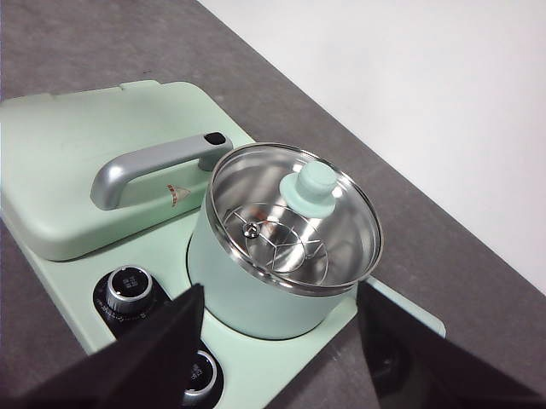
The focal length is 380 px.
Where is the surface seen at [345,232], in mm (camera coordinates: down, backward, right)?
(27, -356, 61)

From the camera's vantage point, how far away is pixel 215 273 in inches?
11.84

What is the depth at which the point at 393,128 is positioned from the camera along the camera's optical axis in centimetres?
69.0

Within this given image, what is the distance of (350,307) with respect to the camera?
0.389 m

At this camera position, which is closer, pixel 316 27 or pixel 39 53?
pixel 39 53

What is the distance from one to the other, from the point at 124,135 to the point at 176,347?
13.19 inches

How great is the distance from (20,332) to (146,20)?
623 millimetres

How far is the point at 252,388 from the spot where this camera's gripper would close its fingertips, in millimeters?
214

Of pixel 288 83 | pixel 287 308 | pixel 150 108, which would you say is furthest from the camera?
pixel 288 83

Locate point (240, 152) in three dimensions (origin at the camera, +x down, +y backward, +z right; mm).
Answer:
(-45, -341, -35)

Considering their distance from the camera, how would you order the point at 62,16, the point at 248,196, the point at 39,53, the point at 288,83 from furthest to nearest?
the point at 288,83
the point at 62,16
the point at 39,53
the point at 248,196

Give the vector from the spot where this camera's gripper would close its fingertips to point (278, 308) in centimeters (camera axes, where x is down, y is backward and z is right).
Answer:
(5.0, -16.8, -0.2)

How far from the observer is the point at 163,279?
335 mm

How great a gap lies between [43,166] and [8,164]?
2.5cm

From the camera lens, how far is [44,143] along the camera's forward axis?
344 mm

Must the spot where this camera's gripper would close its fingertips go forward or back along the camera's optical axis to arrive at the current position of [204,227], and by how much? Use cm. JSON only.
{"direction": "forward", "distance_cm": 18.0}

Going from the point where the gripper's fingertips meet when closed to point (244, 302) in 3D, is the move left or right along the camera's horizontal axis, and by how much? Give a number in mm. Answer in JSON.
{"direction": "left", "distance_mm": 28}

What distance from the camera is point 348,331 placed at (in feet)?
1.432

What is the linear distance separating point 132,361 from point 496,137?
2.104 ft

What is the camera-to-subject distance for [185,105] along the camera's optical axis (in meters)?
0.460

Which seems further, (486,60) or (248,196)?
(486,60)

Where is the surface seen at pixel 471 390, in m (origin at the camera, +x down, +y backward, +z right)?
(0.033, -0.067, 0.033)

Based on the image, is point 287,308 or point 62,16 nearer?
point 287,308

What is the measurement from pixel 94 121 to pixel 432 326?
1.202 feet

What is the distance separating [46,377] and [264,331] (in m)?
0.175

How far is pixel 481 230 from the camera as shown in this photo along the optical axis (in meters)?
0.651

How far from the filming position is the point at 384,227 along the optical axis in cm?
58.4
